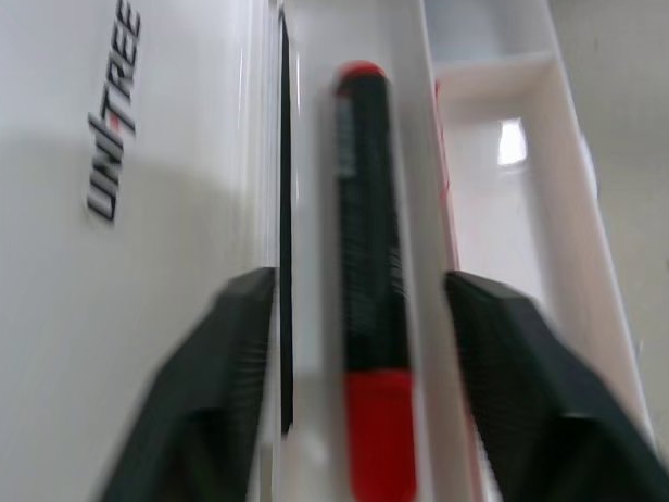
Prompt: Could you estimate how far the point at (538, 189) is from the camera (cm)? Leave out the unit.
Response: 13.0

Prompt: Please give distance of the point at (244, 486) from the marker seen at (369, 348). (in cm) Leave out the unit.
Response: 4.5

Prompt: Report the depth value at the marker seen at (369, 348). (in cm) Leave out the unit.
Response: 10.7

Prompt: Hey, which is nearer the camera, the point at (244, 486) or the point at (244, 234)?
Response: point at (244, 486)

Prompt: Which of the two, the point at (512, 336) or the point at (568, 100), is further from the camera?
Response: point at (568, 100)

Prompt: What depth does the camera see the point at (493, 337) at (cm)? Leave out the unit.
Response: 7.6

